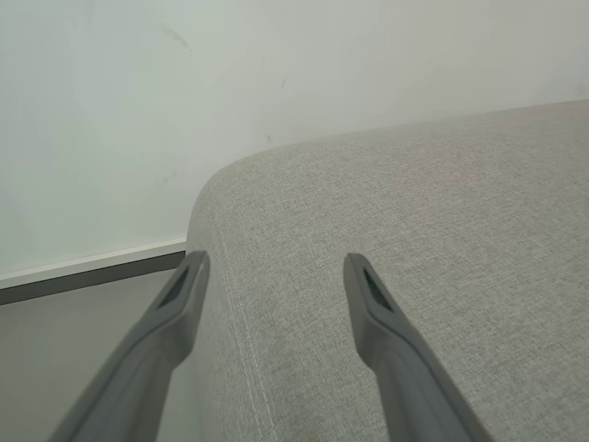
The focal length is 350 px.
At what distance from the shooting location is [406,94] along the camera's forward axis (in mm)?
659

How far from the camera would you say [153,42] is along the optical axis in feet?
1.60

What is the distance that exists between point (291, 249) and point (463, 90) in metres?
0.62

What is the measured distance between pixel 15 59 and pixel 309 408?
0.57 m

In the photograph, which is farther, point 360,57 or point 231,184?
point 360,57

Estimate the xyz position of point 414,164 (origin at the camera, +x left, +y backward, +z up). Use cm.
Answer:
(-10.1, -29.8, 4.8)

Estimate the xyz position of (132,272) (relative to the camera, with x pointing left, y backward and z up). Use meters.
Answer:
(0.334, -0.675, -0.106)

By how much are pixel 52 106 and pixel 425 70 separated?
2.037 feet

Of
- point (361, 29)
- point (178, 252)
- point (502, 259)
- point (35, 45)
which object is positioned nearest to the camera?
point (502, 259)

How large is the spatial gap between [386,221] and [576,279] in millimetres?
110

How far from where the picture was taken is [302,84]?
58.9cm

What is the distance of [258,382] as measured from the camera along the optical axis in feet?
0.59

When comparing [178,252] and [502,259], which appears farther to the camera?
[178,252]

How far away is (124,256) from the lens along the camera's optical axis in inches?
25.43

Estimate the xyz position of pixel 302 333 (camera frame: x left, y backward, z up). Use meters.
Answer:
(-0.003, -0.186, -0.063)

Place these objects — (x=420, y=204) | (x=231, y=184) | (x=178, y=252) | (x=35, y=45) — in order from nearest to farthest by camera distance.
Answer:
(x=420, y=204), (x=231, y=184), (x=35, y=45), (x=178, y=252)

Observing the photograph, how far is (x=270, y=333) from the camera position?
19.4 cm

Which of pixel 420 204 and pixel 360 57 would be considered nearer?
pixel 420 204

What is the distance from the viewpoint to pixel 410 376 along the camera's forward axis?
6.7cm

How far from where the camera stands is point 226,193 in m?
0.33

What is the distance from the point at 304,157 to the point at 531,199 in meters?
0.19

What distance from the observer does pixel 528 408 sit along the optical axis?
0.448 feet

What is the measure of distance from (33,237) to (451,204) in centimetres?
66.6
